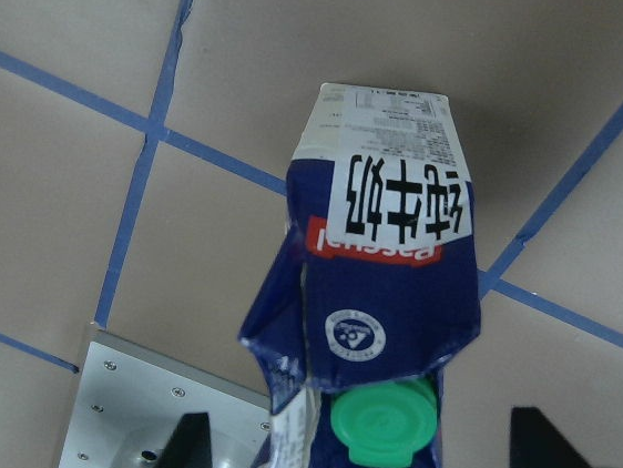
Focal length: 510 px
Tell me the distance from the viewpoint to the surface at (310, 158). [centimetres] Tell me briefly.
Roughly 19.7 centimeters from the viewpoint.

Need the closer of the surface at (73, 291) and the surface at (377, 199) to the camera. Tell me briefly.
The nearer one is the surface at (377, 199).

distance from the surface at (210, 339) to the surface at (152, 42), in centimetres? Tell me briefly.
I get 22.6 centimeters.

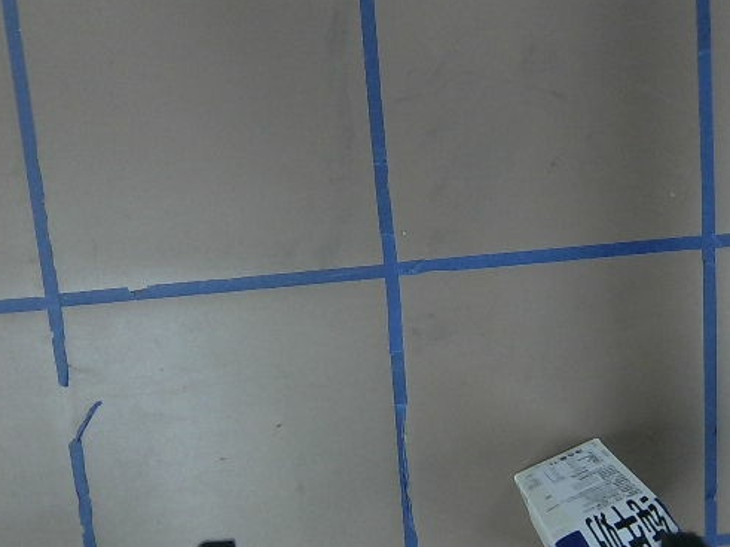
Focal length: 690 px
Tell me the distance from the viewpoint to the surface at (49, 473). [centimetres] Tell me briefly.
Roughly 52.2 centimeters from the viewpoint.

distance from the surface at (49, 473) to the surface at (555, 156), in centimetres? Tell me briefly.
I get 44.3 centimeters.

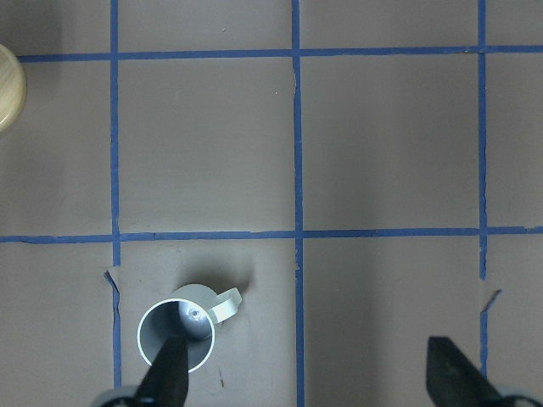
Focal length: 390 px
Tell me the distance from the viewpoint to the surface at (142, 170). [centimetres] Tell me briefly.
Roughly 51.8 centimeters from the viewpoint.

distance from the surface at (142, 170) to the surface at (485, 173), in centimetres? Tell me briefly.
I get 45.1 centimeters.

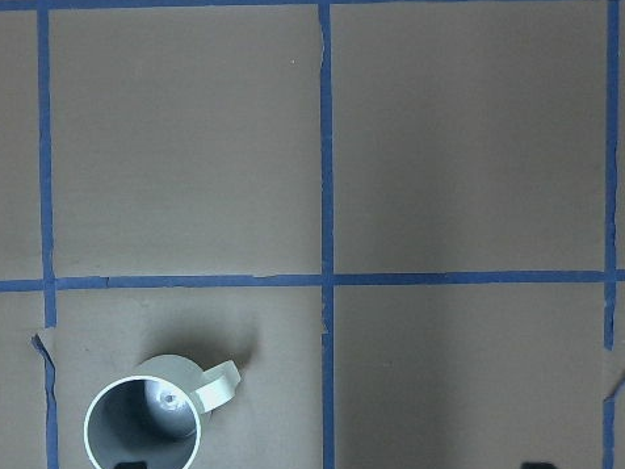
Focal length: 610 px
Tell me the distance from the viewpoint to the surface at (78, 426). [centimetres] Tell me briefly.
Roughly 51.8 centimeters from the viewpoint.

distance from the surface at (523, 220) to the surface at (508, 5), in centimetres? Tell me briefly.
I get 18.1 centimeters.

